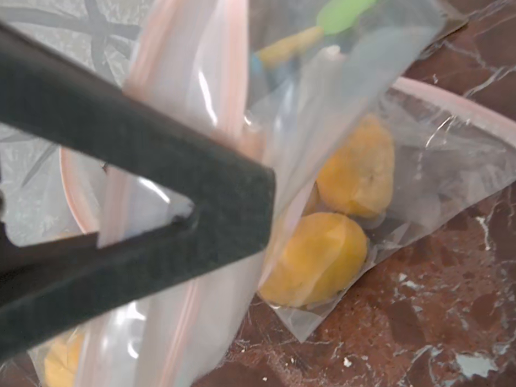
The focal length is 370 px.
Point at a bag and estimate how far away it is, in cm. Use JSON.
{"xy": [431, 153], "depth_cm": 31.7}
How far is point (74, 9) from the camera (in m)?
0.551
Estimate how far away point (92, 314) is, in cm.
6.8
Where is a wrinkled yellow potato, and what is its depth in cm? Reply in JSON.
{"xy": [317, 268], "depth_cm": 25.9}
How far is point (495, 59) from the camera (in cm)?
33.9
